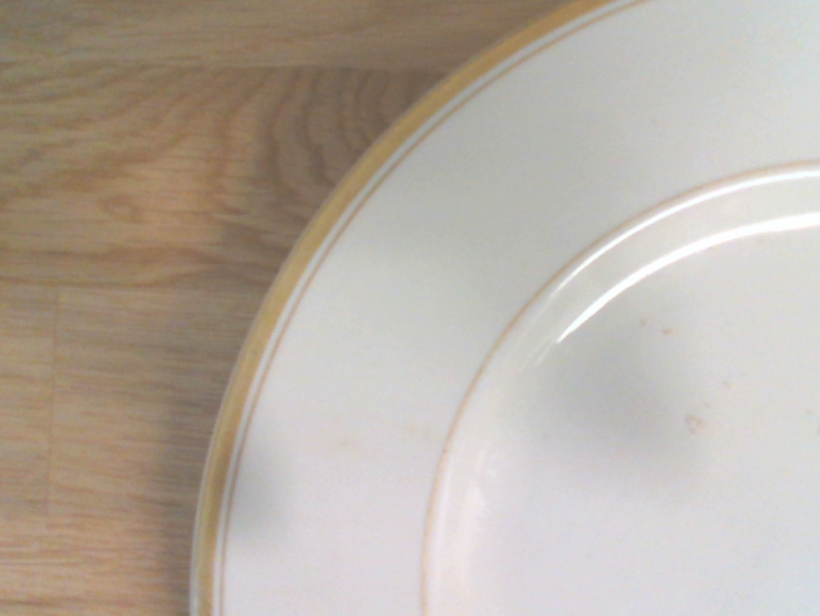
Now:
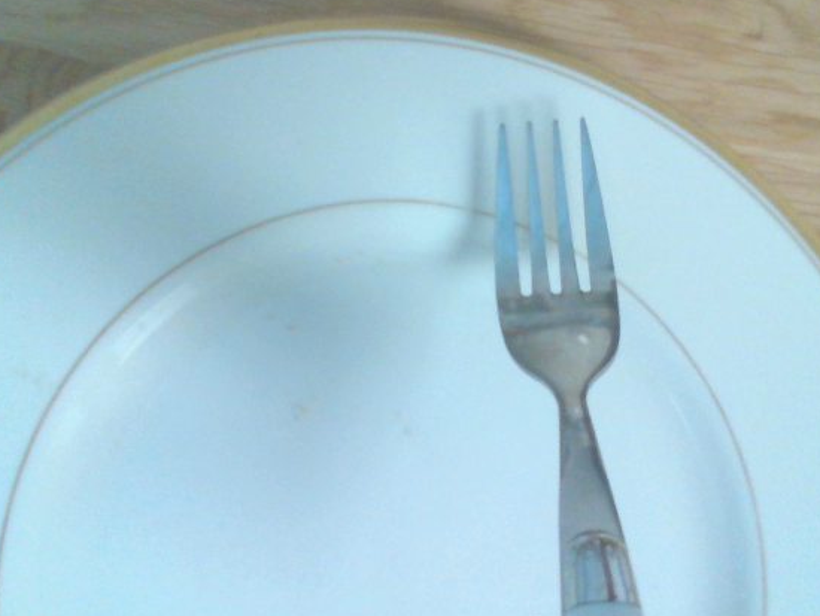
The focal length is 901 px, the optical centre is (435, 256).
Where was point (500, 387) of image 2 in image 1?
out of view
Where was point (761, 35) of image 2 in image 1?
out of view
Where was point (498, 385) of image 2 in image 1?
out of view
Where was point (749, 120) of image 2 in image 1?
out of view
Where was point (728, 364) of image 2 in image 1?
out of view
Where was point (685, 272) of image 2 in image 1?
out of view
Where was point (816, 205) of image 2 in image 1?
out of view
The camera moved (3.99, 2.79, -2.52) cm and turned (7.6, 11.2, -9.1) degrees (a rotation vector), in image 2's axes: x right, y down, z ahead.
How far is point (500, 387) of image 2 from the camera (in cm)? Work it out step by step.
Match in image 1: out of view, so can't triangulate
Depth ≈ 21.7 cm
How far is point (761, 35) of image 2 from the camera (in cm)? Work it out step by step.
Match in image 1: out of view, so can't triangulate
Depth ≈ 25.2 cm
